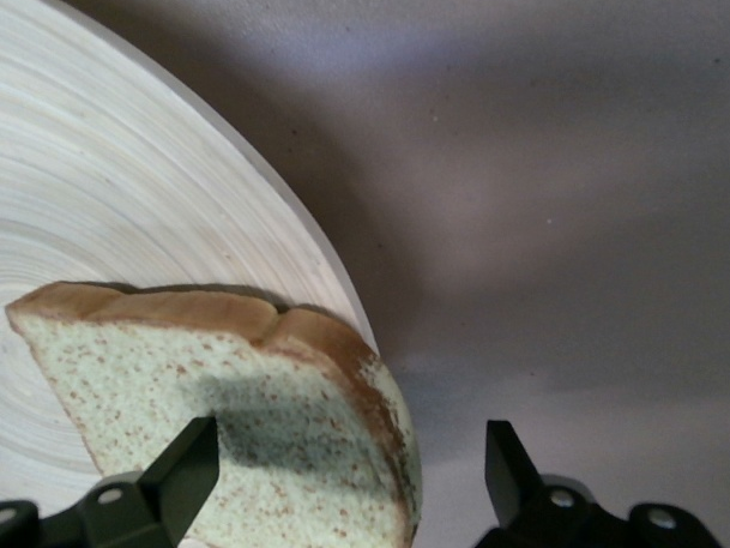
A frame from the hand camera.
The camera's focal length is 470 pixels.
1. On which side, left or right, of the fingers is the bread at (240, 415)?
It's left for the bread at (240, 415).
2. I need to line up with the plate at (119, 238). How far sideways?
3.1 in left or so.
